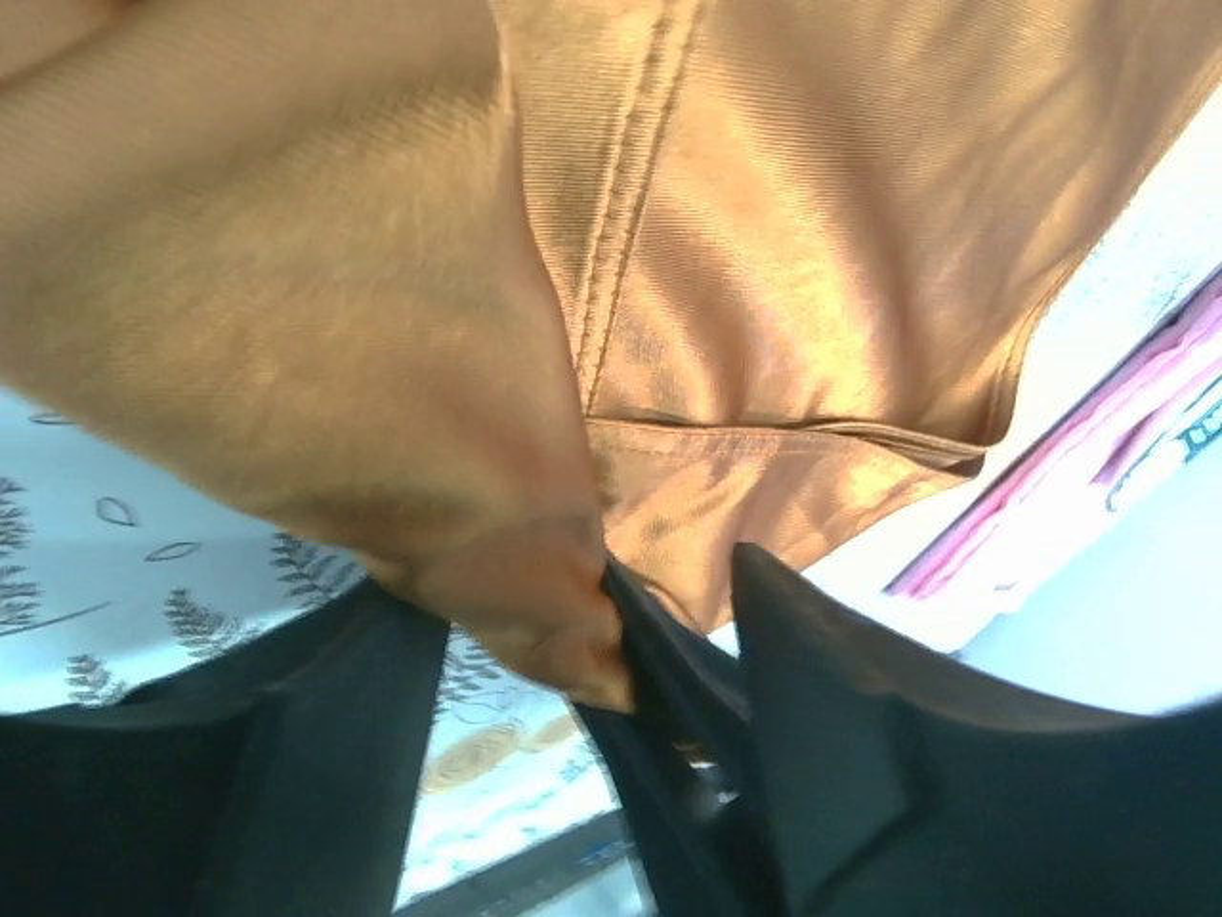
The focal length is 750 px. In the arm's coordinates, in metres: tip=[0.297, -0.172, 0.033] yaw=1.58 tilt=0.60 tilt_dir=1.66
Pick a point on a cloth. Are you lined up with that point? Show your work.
Cloth: at (1148, 419)
Going straight down, the gripper lands at: (589, 555)
Error right in the picture ≈ 0.333 m
Error up in the picture ≈ -0.136 m (measured parallel to the ground, though from here the point appears above the landing spot)
Picture right, in the arm's axes = (cos(yaw), sin(yaw)) = (cos(1.58), sin(1.58)) = (-0.009, 1.000)
Picture up, in the arm's axes = (-sin(yaw), cos(yaw)) = (-1.000, -0.009)
Move = error right × picture right + error up × picture up = 0.333 × (-0.009, 1.000) + (-0.136) × (-1.000, -0.009) = (0.133, 0.334) m
Goal = tip + move = (0.297, -0.172) + (0.133, 0.334) = (0.430, 0.162) m
Length of the move = √(0.133² + 0.334²) = 0.360 m
Lined up (within 0.02 m)? 0.360 ≥ 0.02, so no
